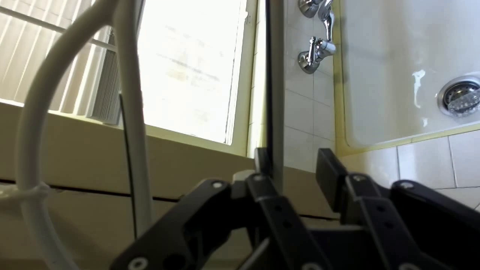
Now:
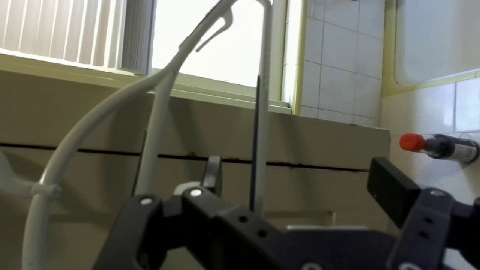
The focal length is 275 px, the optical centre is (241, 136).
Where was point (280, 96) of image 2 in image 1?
[246, 153]
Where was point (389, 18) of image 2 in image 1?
[337, 91]
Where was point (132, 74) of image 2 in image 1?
[102, 123]
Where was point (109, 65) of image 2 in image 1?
[79, 113]
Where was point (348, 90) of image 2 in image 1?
[307, 150]
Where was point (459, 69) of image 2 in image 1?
[398, 136]
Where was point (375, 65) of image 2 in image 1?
[328, 128]
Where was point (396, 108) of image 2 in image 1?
[349, 168]
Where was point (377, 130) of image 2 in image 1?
hidden
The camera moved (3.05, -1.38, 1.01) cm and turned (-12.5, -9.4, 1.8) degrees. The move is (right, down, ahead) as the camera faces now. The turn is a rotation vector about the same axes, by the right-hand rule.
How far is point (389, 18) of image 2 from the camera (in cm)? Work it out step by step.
Same point in image 1: (337, 91)
Lens distortion: small
With the camera's turn undone = (337, 91) rotated by (12.5, 9.4, -1.8) degrees = (397, 15)
Disparity in x = 397 − 389 = 8 px, too small to triangulate
Depth ≈ 73.9 cm
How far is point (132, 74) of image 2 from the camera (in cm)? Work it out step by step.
Same point in image 1: (102, 123)
Lens distortion: small
With the camera's turn undone = (102, 123) rotated by (12.5, 9.4, -1.8) degrees = (150, 68)
Disparity in x = 150 − 132 = 18 px
Pixels from centre = 150 − 241 = -91 px
Depth = (focal length × move right − pixels from centre × move ahead) / disparity = (275 × 3.05 − (-91) × 1.01) / 18 = (838.75 − (-91.91)) / 18 = 930.66 / 18 = 51.7 cm
